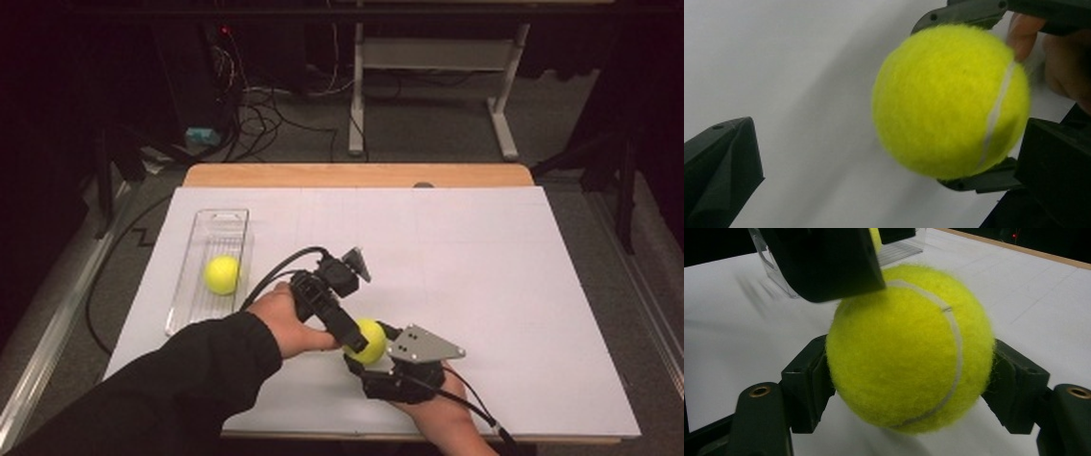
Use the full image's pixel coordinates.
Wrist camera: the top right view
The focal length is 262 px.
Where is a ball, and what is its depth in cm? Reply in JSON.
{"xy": [949, 100], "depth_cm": 9.4}
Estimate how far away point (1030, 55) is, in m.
0.200
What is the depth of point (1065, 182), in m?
0.073
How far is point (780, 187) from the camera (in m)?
0.183
